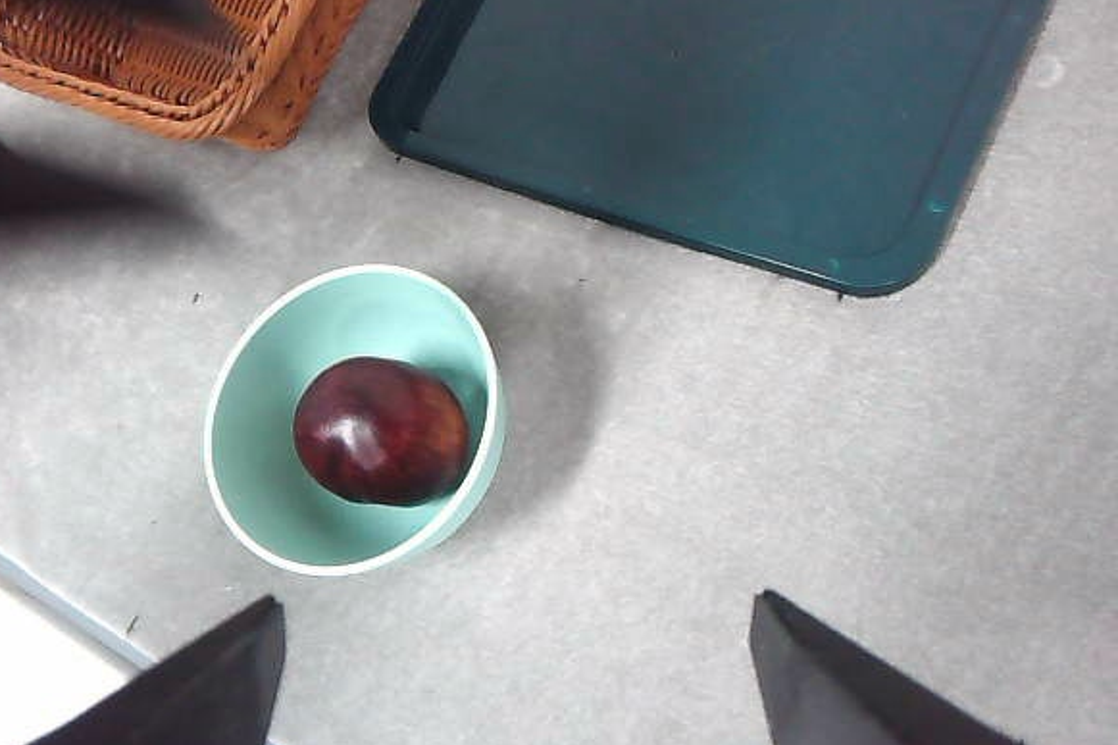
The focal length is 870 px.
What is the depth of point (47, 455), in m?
0.433
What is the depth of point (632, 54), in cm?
39.3
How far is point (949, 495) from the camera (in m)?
0.302
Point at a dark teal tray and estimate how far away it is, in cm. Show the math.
Location: (714, 99)
Opposite edges: (372, 125), (995, 125)
Apparent size = 995 − 372 = 623 px
True size ≈ 27.0 cm
Depth = focal length × true size / apparent size = 870 × 27.0 / 623 = 37.7 cm
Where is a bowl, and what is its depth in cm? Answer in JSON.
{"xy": [262, 476], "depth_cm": 34.8}
